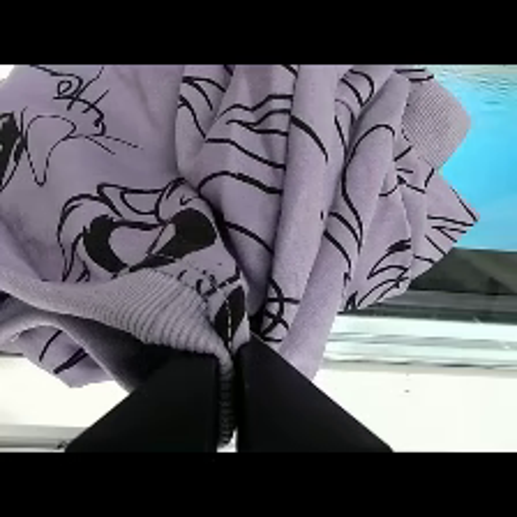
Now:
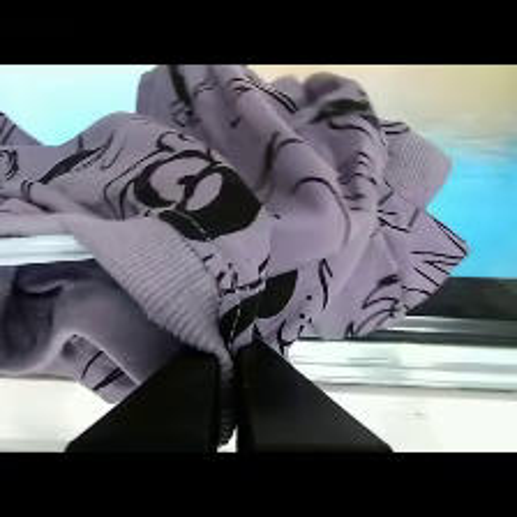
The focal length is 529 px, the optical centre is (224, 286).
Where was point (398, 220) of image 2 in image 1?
[415, 179]
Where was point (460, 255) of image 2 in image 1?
[469, 220]
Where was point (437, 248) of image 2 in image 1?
[448, 212]
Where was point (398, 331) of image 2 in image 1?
[394, 303]
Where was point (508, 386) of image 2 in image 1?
[501, 362]
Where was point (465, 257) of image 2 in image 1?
[473, 223]
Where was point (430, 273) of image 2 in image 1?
[438, 240]
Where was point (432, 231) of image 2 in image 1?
[445, 194]
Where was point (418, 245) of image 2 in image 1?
[431, 209]
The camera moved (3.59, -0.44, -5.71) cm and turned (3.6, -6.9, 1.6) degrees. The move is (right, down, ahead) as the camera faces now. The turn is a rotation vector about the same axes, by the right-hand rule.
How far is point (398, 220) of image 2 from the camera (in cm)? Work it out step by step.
In image 1: (415, 179)
Lens distortion: small
Without the rotation = (415, 179) rotated by (-3.6, 6.9, -1.6) degrees = (485, 202)
Disparity in x = 485 - 398 = 87 px
Pixels from centre = 485 - 224 = 261 px
Depth = (focal length * move right - pixels from centre * move ahead) / disparity = (529 * 3.59 - 261 * (-5.71)) / 87 = (1899.11 - (-1490.31)) / 87 = 3389.42 / 87 = 39.0 cm
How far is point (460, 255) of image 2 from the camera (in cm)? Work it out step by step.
In image 1: (469, 220)
Lens distortion: small
Without the rotation = (469, 220) rotated by (-3.6, 6.9, -1.6) degrees = (548, 242)
Disparity in x = 548 - 460 = 88 px
Pixels from centre = 548 - 224 = 324 px
Depth = (focal length * move right - pixels from centre * move ahead) / disparity = (529 * 3.59 - 324 * (-5.71)) / 88 = (1899.11 - (-1850.04)) / 88 = 3749.15 / 88 = 42.6 cm
